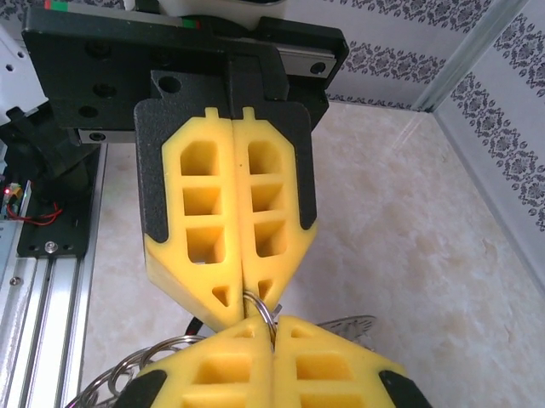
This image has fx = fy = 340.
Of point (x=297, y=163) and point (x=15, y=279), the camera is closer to point (x=297, y=163).
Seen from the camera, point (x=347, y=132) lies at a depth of 68.3 cm.
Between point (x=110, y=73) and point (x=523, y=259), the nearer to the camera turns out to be point (x=110, y=73).
